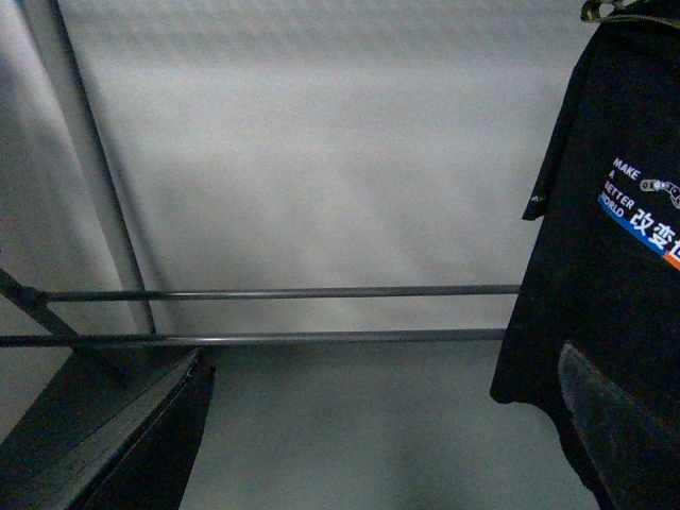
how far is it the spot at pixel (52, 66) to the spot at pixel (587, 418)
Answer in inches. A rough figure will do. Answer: 55in
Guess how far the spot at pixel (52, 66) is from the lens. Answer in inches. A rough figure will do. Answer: 43in
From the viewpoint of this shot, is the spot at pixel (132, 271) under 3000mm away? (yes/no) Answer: yes
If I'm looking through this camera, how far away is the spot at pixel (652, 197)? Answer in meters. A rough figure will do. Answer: 0.56m
